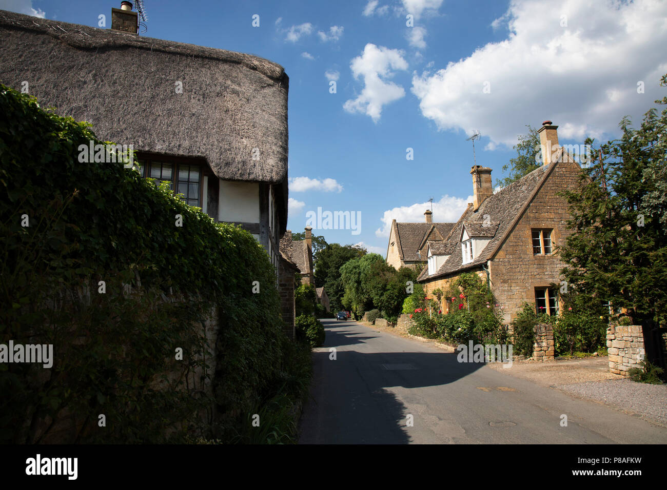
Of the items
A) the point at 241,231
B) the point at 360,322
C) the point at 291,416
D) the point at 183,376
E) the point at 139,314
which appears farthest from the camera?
the point at 360,322

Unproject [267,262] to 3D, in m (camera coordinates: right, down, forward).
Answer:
(-1.47, 0.38, 8.39)

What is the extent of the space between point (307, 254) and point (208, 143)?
3825 centimetres

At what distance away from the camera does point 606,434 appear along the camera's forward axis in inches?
233

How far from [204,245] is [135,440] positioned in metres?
2.71

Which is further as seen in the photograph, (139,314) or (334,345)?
(334,345)

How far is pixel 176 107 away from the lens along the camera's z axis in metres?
9.07

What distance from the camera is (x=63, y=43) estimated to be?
9.01 m

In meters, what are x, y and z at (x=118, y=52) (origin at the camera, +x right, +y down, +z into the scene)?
(-5.41, -4.84, 9.53)

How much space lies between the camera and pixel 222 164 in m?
8.54

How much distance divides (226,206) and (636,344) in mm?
10509

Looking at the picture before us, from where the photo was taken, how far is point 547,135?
58.9 feet

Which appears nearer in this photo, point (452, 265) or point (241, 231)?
point (241, 231)

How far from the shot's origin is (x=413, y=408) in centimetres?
757

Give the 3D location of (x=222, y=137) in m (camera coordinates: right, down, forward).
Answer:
(-2.60, -2.53, 8.89)

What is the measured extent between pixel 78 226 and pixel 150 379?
1.30 meters

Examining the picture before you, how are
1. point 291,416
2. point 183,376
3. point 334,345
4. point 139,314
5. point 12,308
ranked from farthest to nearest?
point 334,345 > point 291,416 > point 183,376 > point 139,314 > point 12,308

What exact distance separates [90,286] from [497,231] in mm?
17732

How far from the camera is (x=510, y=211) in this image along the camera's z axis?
58.4ft

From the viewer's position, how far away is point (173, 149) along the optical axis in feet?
27.8

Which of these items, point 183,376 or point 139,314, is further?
point 183,376

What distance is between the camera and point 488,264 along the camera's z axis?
53.5ft

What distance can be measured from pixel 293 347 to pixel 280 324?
1.97m
